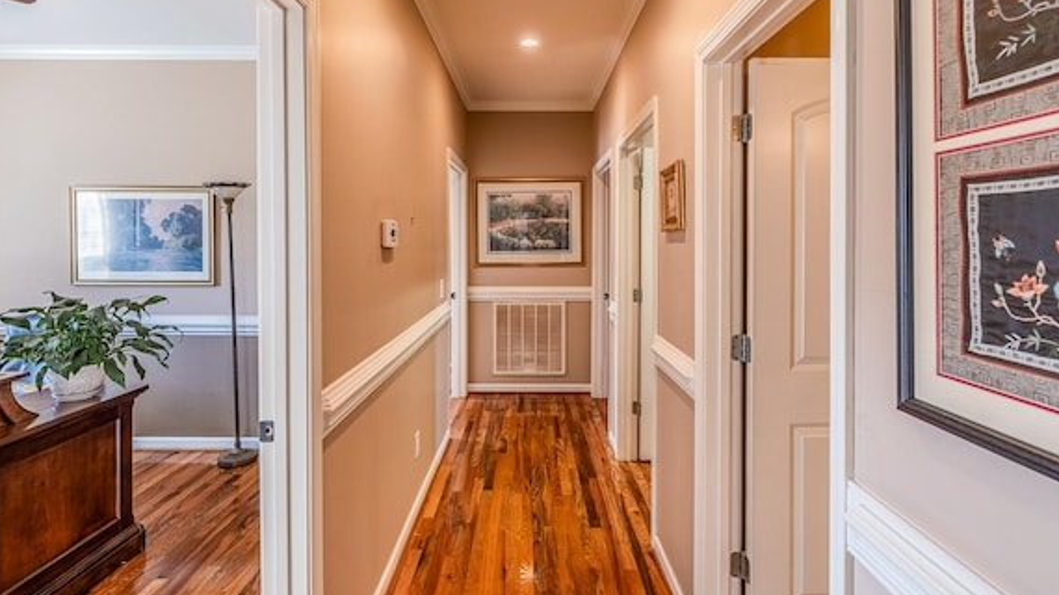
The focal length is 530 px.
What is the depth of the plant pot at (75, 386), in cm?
219.1
